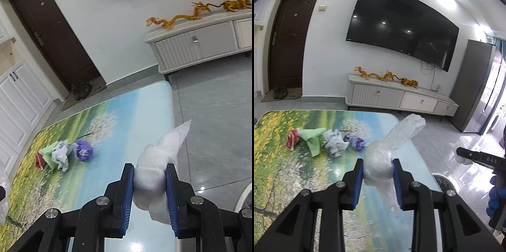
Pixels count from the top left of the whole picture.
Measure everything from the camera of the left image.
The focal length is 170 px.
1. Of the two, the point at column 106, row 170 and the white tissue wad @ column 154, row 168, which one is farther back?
point at column 106, row 170
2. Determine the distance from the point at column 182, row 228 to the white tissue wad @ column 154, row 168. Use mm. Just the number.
49
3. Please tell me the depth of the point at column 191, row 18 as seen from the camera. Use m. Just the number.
0.994
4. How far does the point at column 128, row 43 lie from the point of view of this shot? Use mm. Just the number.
1372
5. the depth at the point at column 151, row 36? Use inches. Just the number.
42.7
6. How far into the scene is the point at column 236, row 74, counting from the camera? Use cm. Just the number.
97.1
